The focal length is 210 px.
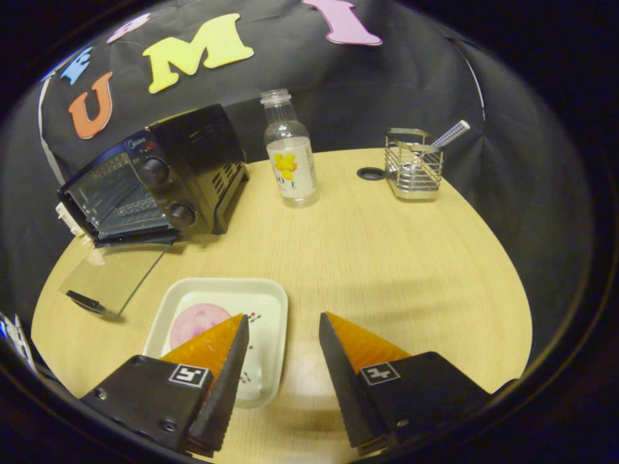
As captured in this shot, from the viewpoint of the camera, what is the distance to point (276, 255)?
0.801 ft

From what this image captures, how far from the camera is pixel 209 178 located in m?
0.260

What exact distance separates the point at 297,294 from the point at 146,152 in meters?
0.244

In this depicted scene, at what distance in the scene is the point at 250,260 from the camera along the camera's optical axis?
242 millimetres

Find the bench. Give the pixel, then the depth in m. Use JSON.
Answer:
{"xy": [382, 258], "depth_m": 0.220}

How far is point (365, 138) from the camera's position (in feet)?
1.767

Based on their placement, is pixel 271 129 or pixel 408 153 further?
pixel 408 153

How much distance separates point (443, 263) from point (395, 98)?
1.773ft

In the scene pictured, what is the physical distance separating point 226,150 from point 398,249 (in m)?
0.325

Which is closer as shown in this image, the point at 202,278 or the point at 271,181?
the point at 202,278

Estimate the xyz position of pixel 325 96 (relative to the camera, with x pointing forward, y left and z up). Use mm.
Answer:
(451, -59, 413)

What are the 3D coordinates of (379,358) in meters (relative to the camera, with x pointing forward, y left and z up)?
(0.081, -0.038, -0.070)

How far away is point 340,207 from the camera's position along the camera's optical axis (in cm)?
30.0

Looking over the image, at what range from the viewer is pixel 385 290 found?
0.188m

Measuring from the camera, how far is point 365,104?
0.464 metres

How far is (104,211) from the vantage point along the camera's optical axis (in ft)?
0.975

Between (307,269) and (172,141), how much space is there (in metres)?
0.230

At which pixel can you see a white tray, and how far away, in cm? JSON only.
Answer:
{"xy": [268, 306], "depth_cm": 19.0}

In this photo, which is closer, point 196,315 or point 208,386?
point 208,386
